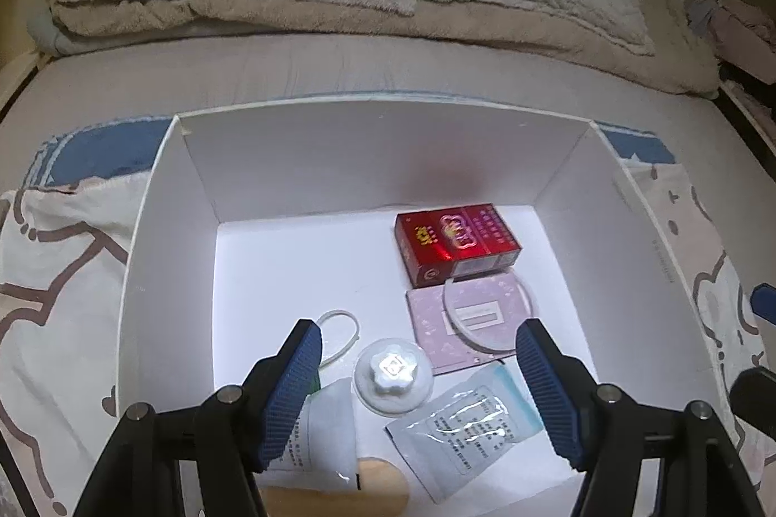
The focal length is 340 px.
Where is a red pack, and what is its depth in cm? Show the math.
Position in the image: (454, 241)
Edges: (400, 251), (512, 234)
Size in the image = √((512 − 400)² + (251 − 234)²) = 113 px
Real size ≈ 9.2 cm
Depth = focal length × real size ÷ size in the image = 340 × 9.2 ÷ 113 = 27.7 cm
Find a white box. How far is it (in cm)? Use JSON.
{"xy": [265, 223], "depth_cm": 26.1}
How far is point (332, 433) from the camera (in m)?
0.168
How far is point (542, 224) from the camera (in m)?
0.326
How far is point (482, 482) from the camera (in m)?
0.191
